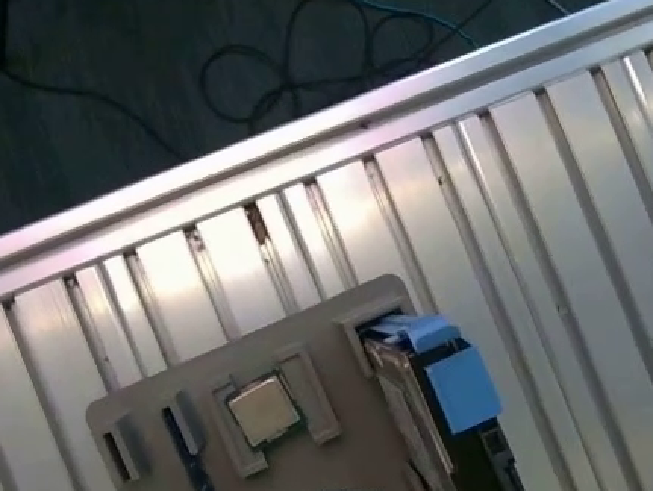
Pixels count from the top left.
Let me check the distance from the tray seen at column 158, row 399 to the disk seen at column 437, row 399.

7.9 inches

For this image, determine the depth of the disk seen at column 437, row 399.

8.3 inches

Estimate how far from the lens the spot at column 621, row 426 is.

14.7 inches

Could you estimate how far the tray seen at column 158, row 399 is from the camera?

13.8 inches

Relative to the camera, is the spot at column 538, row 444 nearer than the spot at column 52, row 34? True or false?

True

